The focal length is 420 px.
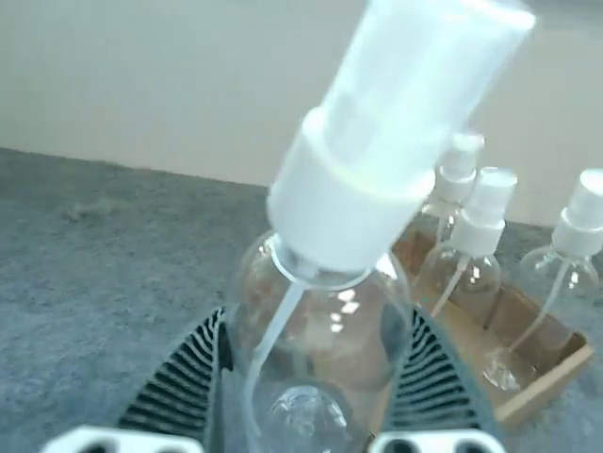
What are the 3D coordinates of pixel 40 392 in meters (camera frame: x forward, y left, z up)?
(0.230, 0.148, -0.089)

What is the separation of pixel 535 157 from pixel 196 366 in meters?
0.43

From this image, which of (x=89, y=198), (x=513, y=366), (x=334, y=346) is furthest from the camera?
(x=89, y=198)

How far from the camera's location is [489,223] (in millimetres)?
208

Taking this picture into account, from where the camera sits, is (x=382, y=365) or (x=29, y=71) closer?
(x=382, y=365)

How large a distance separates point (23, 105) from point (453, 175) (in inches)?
18.36

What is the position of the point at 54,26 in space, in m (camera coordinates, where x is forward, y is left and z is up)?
(0.420, 0.256, 0.198)

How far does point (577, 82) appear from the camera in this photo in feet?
1.28

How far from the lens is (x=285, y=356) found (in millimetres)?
94

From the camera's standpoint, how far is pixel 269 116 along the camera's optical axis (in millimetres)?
440

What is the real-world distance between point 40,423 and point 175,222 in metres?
0.20

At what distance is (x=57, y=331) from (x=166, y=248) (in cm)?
10.6

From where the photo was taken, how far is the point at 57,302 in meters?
0.29

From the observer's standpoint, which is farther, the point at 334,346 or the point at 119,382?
the point at 119,382

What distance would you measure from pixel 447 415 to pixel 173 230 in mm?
333

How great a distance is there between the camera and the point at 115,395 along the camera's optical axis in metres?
0.23

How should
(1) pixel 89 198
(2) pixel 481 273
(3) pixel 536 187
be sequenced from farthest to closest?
(3) pixel 536 187 → (1) pixel 89 198 → (2) pixel 481 273

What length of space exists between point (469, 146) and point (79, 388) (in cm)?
25.3

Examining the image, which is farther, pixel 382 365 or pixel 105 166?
pixel 105 166

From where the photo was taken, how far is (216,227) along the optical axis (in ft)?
1.28

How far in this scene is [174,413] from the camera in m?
0.08

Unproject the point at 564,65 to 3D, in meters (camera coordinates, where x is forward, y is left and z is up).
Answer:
(0.385, -0.228, 0.146)

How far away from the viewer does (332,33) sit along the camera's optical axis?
1.292ft
